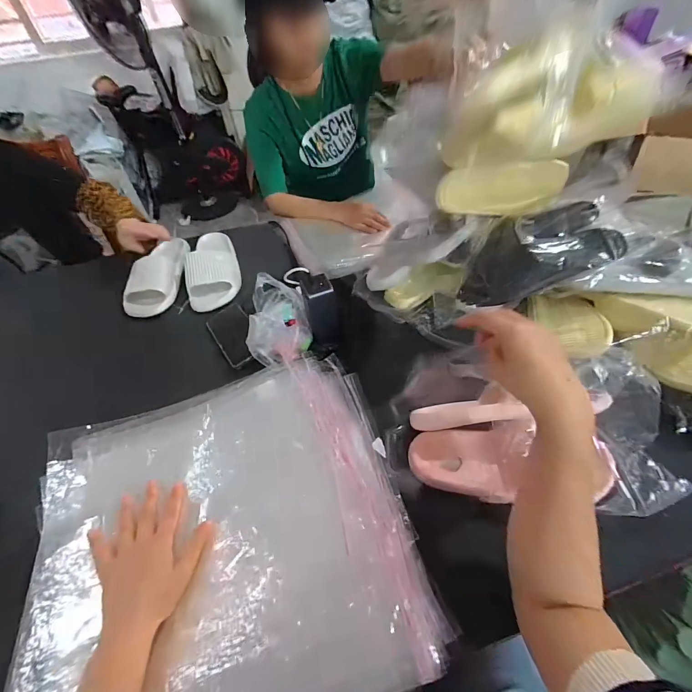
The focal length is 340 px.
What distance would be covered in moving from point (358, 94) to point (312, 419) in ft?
3.048

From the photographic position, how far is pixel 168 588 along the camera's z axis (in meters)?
0.393

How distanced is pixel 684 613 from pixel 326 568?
0.923 m

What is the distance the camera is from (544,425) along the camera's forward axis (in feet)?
1.007

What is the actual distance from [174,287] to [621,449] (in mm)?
870

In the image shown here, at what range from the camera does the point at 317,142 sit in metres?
1.006

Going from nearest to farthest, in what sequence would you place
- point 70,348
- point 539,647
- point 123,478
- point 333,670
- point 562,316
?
point 539,647, point 333,670, point 123,478, point 562,316, point 70,348

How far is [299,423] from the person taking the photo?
49.3 cm

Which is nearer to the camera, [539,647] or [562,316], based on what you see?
[539,647]

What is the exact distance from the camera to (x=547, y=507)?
318 mm

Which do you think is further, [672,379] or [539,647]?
[672,379]

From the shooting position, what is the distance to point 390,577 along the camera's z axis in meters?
0.375

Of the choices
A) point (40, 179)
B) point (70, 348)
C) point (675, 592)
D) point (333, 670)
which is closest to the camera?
point (333, 670)

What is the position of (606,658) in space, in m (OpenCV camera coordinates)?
(0.201, 0.241, 0.259)

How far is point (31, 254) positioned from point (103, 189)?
301 mm

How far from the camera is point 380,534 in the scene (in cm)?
39.5

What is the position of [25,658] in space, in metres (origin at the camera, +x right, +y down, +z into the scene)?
(-0.320, 0.312, 0.336)

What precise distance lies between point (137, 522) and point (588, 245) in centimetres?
75.9

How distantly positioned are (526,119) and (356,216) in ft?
1.771

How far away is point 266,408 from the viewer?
51.6 cm

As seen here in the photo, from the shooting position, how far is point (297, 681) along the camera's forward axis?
0.348 m

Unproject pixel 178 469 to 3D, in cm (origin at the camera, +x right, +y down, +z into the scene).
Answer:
(-23.9, 17.6, 47.8)

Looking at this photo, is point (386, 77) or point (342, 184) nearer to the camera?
point (386, 77)
